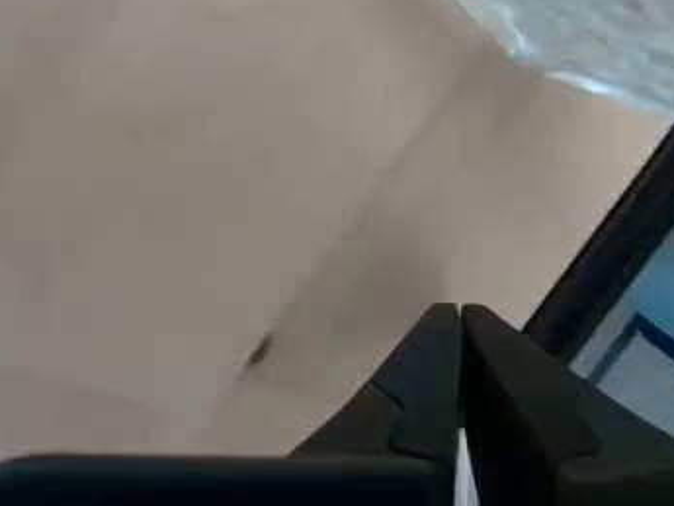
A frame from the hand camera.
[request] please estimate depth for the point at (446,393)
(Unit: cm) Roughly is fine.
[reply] 7 cm
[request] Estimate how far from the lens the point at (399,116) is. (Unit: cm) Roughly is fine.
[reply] 10 cm
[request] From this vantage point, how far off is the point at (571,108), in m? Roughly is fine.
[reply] 0.11 m
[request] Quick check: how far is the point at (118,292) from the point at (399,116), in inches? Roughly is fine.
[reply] 2 in
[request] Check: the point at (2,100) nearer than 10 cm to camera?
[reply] Yep
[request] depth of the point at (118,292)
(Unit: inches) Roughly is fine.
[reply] 4 in
